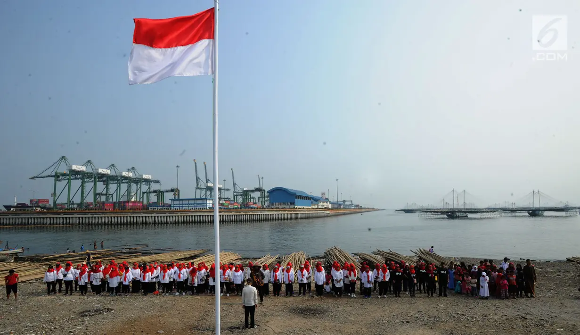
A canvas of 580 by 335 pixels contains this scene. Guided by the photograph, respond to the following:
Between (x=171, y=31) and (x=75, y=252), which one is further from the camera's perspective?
(x=75, y=252)

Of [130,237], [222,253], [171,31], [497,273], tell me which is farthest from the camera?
[130,237]

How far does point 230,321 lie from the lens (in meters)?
10.1

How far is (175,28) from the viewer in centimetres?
731

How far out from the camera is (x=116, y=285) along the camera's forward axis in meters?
13.9

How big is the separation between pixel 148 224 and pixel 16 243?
111ft

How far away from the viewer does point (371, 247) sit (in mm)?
39812

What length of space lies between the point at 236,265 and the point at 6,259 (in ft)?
70.3

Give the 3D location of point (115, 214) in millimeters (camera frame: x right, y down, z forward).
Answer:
(-38852, 10553, 74312)

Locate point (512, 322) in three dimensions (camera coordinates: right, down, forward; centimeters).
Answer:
(659, 458, 987)

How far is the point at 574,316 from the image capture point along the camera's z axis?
10.5 meters

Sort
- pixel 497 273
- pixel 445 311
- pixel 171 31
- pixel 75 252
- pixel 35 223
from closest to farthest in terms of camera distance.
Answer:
pixel 171 31 → pixel 445 311 → pixel 497 273 → pixel 75 252 → pixel 35 223

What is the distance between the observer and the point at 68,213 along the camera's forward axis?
72.7 meters

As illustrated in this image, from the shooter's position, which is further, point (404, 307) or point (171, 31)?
point (404, 307)

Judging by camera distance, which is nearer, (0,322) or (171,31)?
(171,31)

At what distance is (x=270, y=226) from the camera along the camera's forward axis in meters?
74.8

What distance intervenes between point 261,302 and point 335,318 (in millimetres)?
3175

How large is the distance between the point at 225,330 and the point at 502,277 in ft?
36.4

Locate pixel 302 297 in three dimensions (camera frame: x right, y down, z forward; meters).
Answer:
(0.53, 5.37, 13.80)

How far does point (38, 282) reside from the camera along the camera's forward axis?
1753 centimetres

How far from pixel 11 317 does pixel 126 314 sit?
11.5 feet

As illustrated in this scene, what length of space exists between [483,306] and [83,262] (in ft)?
80.1

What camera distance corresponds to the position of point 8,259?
24672 millimetres
